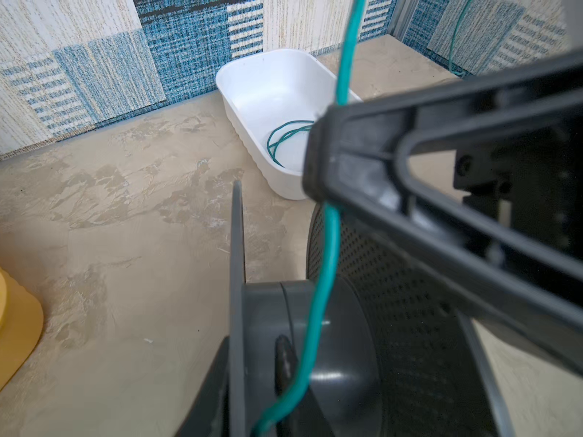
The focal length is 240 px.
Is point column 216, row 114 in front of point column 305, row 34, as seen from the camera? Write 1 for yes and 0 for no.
1
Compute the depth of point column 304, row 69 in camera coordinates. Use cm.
40.6
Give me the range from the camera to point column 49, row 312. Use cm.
22.7
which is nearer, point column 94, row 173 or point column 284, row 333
point column 284, row 333
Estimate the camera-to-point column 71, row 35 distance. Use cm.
29.4
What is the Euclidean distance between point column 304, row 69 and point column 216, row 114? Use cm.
16.3
